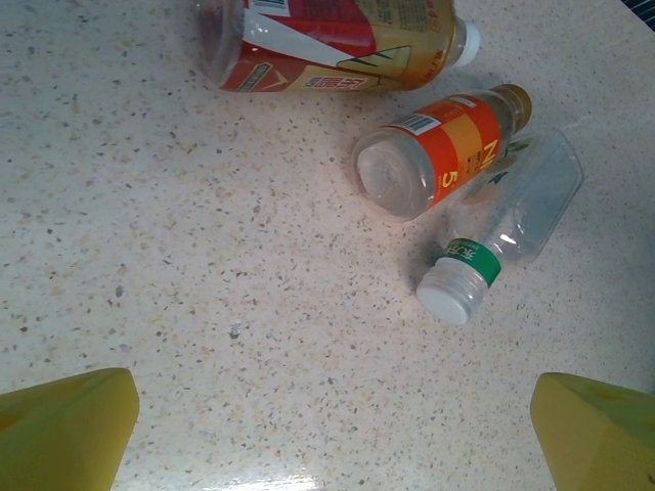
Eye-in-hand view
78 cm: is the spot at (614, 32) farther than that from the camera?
No

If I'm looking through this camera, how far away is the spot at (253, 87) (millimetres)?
214 mm

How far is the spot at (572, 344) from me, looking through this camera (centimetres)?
39.0 cm

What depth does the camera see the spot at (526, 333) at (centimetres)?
35.5 cm

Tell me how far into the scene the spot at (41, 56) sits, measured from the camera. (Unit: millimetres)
186 mm

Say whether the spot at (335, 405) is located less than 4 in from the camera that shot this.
No

